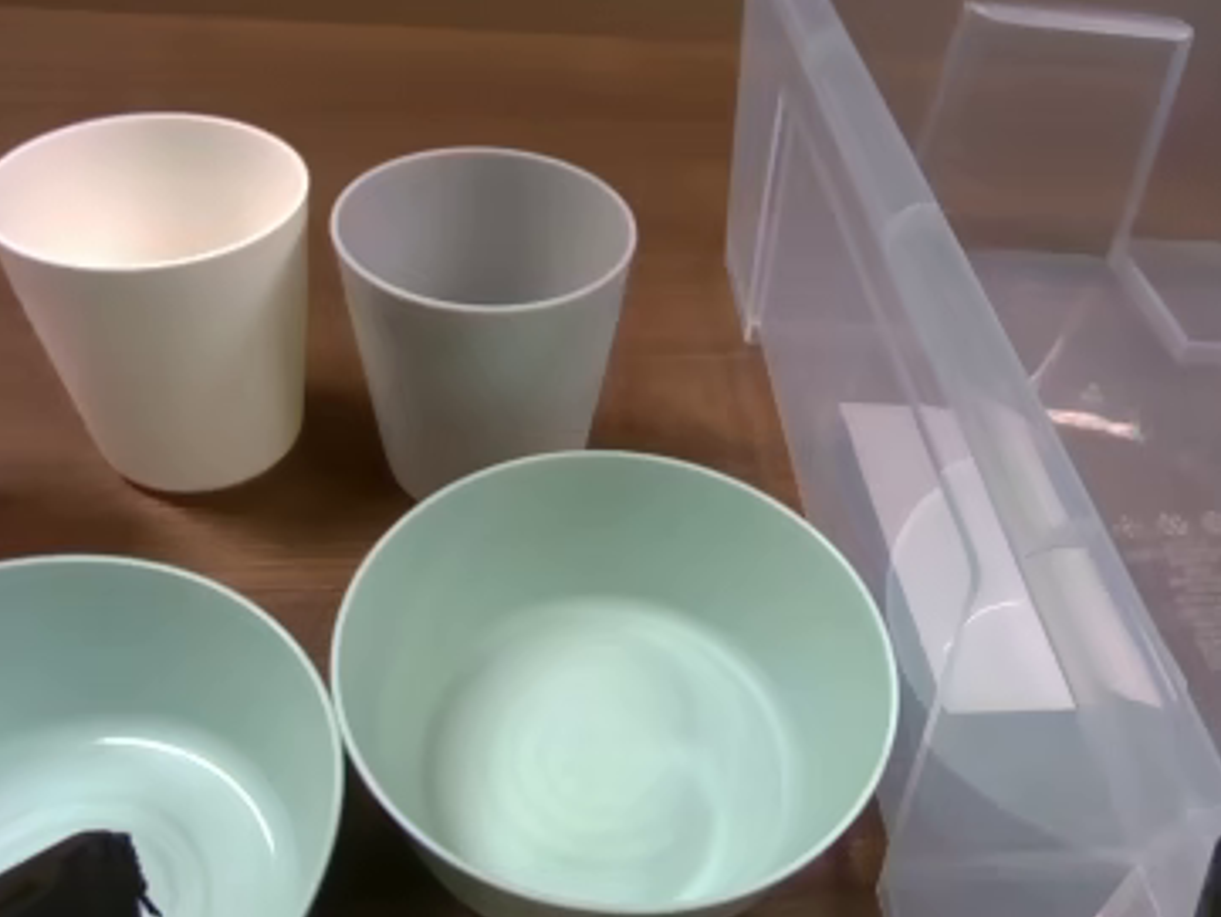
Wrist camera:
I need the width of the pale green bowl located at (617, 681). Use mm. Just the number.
114
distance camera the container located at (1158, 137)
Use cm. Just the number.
43
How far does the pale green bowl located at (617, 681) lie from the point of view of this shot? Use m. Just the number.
0.28
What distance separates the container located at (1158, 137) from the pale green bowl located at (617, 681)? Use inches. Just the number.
12
